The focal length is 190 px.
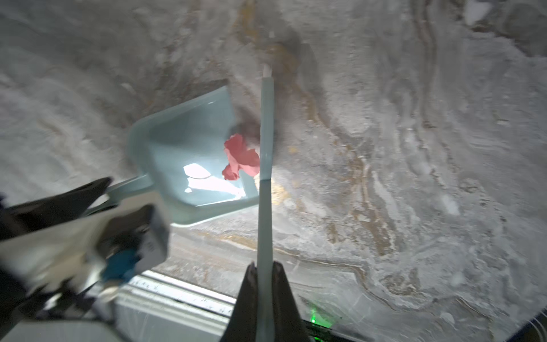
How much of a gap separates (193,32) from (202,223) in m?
0.21

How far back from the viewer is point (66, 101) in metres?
0.22

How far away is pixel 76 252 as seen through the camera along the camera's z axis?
0.368ft

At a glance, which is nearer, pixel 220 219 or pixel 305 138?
pixel 305 138

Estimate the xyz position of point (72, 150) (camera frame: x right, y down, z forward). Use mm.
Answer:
(-237, -18, 238)

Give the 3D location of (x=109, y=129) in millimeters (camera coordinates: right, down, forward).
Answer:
(-180, -41, 224)

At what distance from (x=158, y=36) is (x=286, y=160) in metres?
0.17

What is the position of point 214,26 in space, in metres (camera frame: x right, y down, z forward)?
(-0.047, -0.124, 0.182)

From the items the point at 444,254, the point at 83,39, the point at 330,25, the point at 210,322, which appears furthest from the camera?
the point at 210,322

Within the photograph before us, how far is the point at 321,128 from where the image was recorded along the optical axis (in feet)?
0.67

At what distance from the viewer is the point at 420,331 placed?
0.957ft

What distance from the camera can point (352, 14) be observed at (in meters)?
0.17

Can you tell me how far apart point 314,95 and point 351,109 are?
40 mm

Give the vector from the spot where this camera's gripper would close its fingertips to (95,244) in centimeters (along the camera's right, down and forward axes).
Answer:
(-9.6, -0.8, 1.7)

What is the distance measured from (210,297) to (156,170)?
210mm

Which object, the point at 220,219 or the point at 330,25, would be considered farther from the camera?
the point at 220,219

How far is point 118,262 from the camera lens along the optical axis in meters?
0.11

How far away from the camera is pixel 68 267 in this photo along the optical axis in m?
0.11

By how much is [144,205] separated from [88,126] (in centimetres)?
16.9

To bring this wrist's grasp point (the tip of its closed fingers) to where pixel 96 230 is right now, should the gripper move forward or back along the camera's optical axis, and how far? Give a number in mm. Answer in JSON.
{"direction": "forward", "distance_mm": 23}

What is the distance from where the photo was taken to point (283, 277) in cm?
8.2

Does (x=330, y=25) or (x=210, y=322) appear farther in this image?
(x=210, y=322)

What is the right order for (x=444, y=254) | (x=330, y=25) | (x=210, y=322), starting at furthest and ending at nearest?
(x=210, y=322), (x=444, y=254), (x=330, y=25)

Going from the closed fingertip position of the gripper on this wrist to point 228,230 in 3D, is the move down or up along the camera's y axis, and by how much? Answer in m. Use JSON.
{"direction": "down", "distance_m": 0.030}

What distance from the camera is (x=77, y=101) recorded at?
21.7 cm

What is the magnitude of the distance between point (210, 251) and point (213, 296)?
85 millimetres

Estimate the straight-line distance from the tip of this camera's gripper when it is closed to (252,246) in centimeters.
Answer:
17.9
